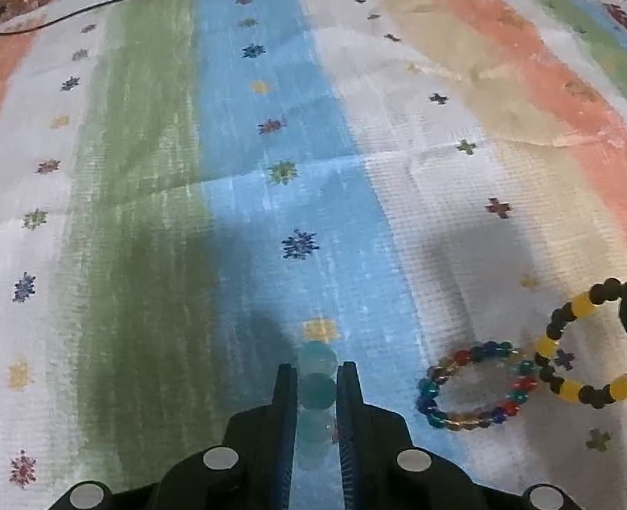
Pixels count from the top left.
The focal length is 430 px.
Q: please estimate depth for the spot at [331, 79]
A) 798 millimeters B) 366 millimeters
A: B)
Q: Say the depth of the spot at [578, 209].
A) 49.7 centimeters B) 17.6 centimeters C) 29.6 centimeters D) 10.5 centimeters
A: C)
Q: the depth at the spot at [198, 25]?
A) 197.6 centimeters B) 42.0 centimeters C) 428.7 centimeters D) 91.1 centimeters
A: B)
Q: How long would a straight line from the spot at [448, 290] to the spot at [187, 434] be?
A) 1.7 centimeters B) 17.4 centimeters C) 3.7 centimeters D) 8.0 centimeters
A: B)
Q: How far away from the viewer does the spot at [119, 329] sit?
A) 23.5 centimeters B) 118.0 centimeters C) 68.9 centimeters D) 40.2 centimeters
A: A)
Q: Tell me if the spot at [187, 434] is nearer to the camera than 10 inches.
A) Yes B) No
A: A)
